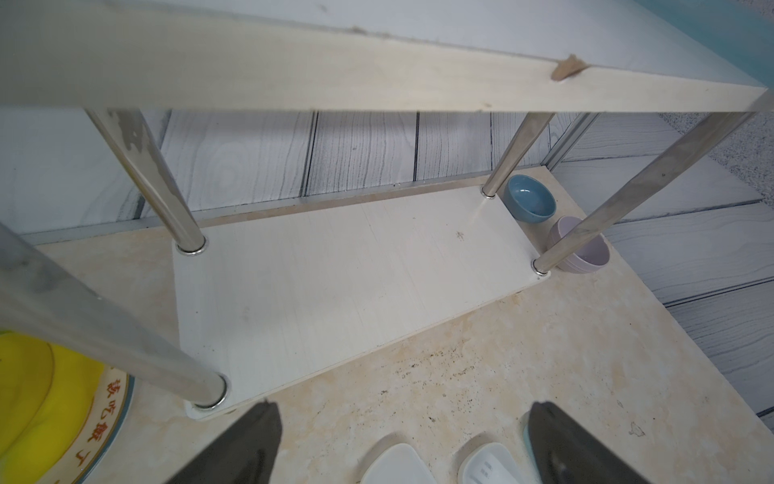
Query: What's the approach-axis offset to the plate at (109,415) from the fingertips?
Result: Something like 10.3 cm.
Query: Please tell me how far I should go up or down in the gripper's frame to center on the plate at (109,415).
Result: Approximately 15.2 cm down.
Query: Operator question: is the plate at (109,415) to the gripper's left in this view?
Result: yep
